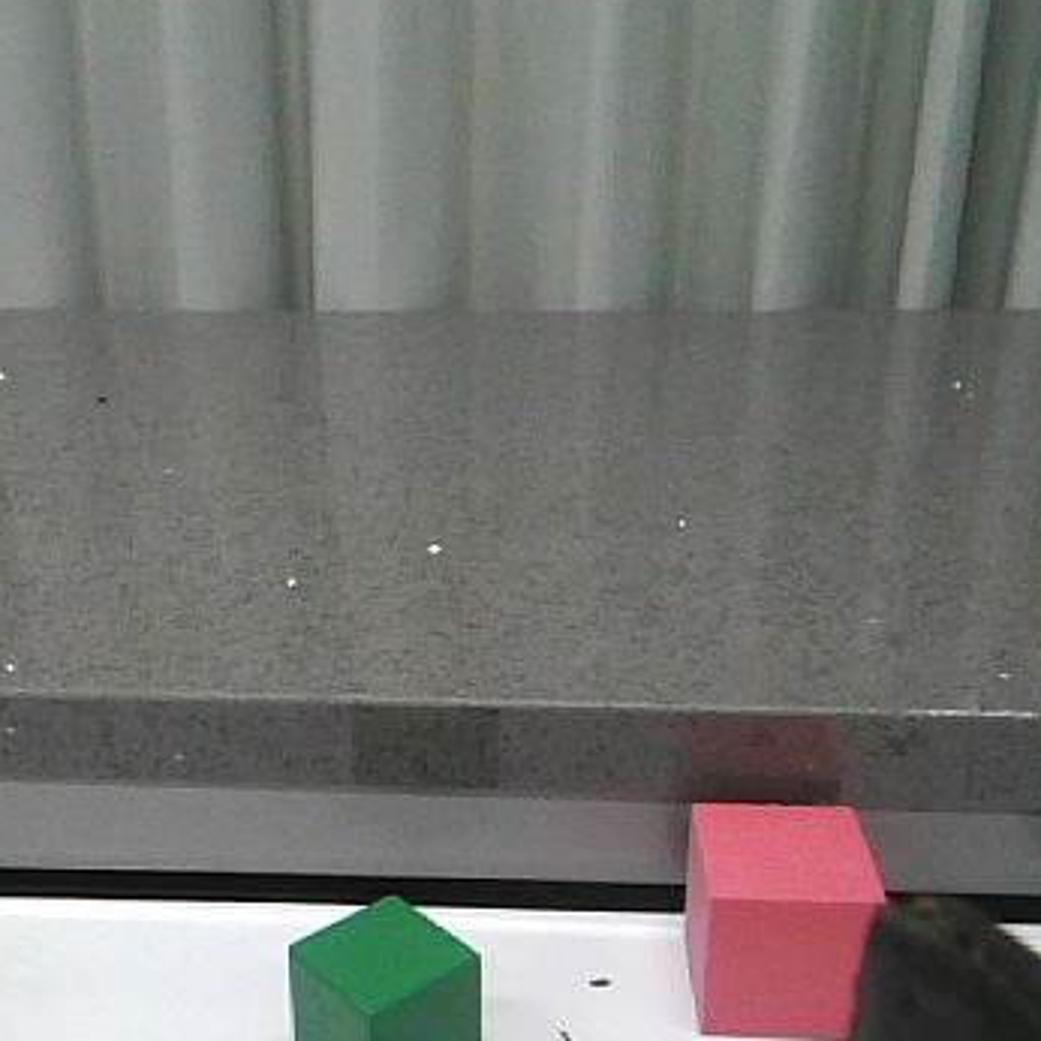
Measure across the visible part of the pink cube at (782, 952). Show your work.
True size ≈ 8.1 cm
Edges: (780, 1036), (787, 807)
Size in pixels = √((787 − 780)² + (1036 − 807)²) = 229 px
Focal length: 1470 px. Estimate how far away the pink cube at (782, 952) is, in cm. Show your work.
Depth = focal length × true size ÷ size in pixels = 1470 × 8.1 ÷ 229 = 52.0 cm
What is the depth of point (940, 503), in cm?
74.0
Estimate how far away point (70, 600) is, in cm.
65.3
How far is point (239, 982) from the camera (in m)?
0.562
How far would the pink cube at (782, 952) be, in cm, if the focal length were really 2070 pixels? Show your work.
Depth = focal length × true size ÷ size in pixels = 2070 × 8.1 ÷ 229 = 73.2 cm
